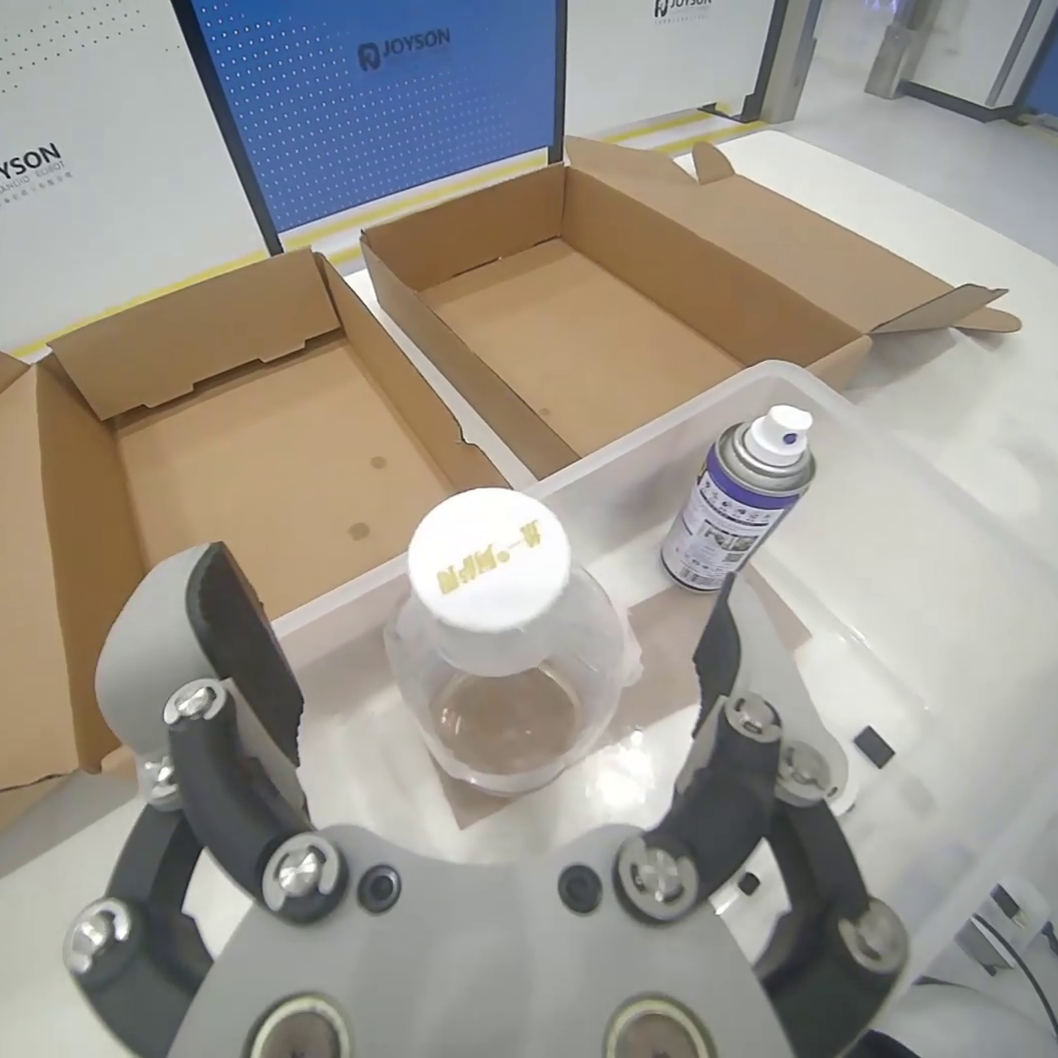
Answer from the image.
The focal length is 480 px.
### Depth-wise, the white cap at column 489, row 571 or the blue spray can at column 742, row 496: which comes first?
Of the white cap at column 489, row 571 and the blue spray can at column 742, row 496, the camera is closer to the white cap.

